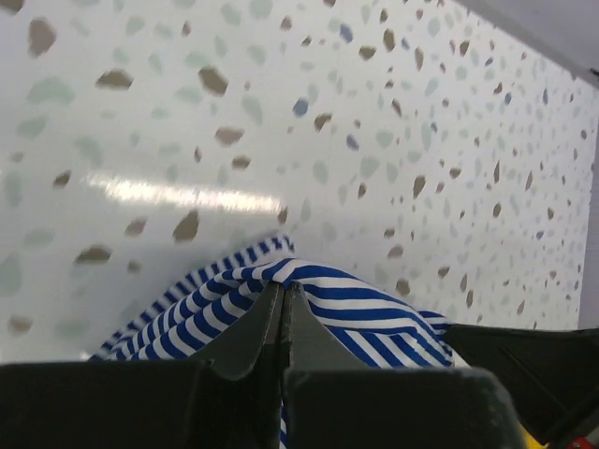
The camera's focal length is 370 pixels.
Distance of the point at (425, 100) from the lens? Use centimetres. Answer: ~36.2 centimetres
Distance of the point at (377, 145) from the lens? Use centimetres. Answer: ~33.3 centimetres
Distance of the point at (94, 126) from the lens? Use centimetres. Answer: ~21.6 centimetres
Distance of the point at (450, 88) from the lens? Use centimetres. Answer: ~38.1 centimetres
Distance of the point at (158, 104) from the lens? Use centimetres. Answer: ~23.4 centimetres
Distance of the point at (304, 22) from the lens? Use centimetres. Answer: ~28.6 centimetres
